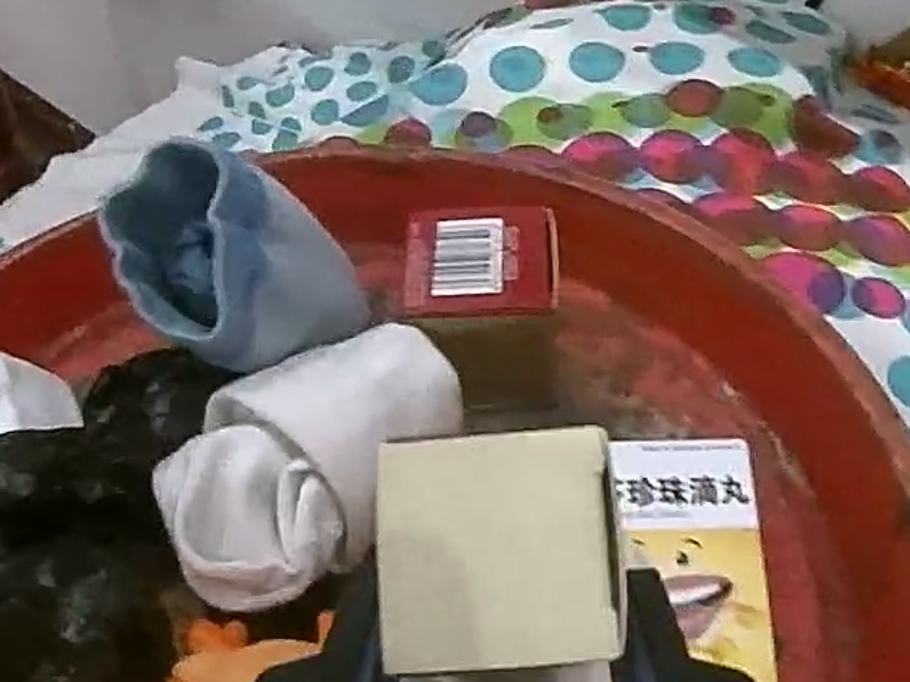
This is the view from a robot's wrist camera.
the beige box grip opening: 2.9 centimeters
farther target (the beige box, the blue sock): the blue sock
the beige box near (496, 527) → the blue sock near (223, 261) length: 13.0 centimeters
